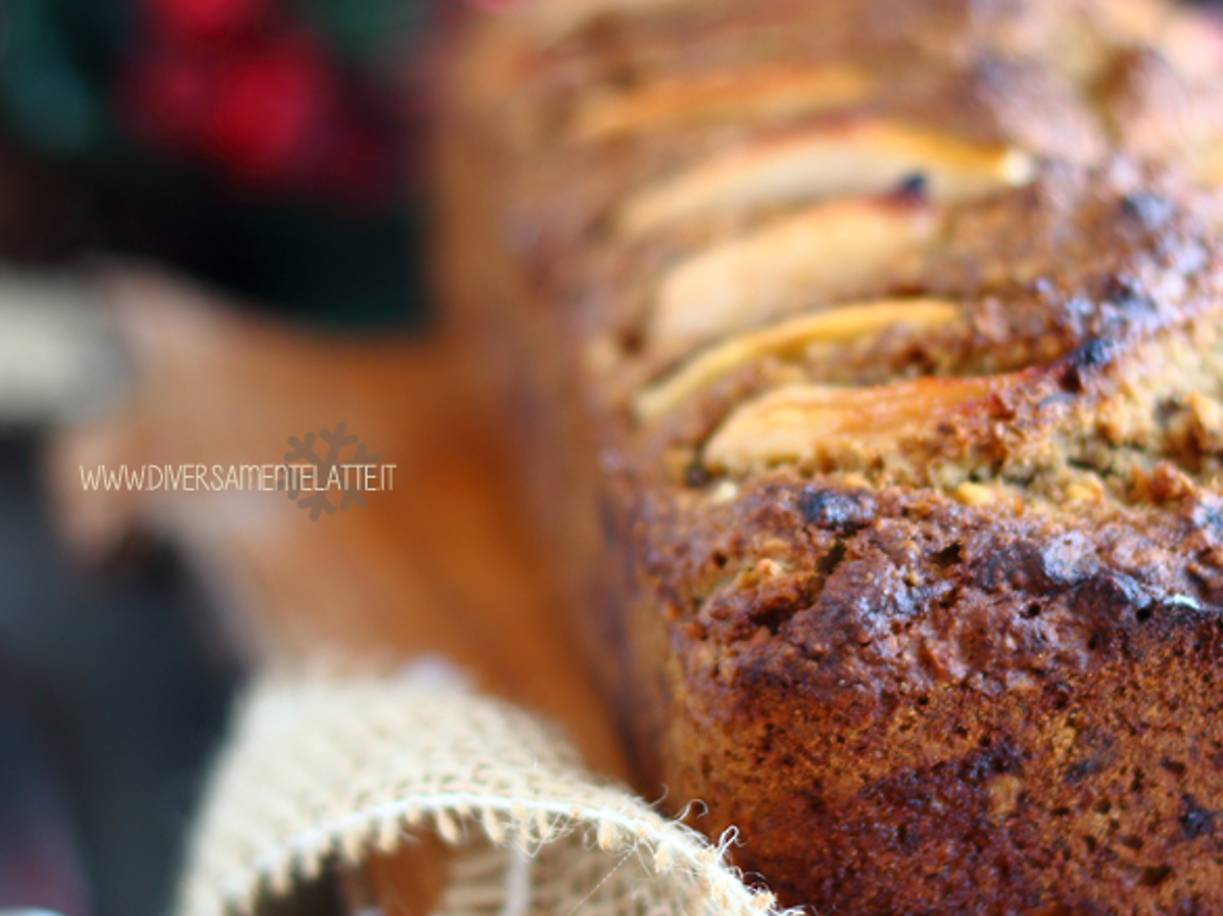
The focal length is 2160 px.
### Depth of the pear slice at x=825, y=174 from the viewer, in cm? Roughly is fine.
32

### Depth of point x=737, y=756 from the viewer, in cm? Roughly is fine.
26

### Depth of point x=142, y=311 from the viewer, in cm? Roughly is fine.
47

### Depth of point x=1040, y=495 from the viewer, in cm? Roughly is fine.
27

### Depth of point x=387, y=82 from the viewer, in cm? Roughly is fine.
48

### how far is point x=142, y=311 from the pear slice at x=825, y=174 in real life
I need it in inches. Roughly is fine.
8

